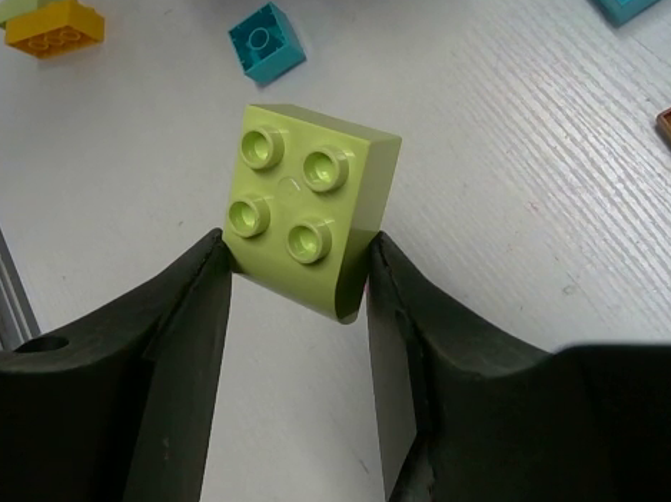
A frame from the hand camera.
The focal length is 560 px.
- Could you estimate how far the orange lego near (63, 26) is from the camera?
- Roughly 377 mm.
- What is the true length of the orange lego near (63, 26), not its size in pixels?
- Roughly 69 mm.
